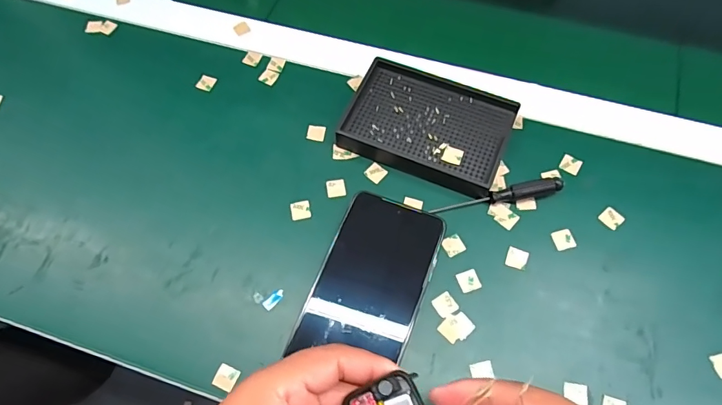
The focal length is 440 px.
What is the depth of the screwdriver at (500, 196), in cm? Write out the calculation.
Opposite edges: (430, 210), (562, 189)
Actual span across the line of sight: about 10.9 cm
Span in the image = sqrt((562 - 430)^2 + (210 - 189)^2) = 134 px
Distance from the camera = focal length * actual span / span in the image = 440 * 10.9 / 134 = 35.8 cm
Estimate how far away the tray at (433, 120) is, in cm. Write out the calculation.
Opposite edges: (353, 98), (502, 153)
Actual span across the line of sight: about 14.1 cm
Span in the image = sqrt((502 - 353)^2 + (153 - 98)^2) = 159 px
Distance from the camera = focal length * actual span / span in the image = 440 * 14.1 / 159 = 39.0 cm
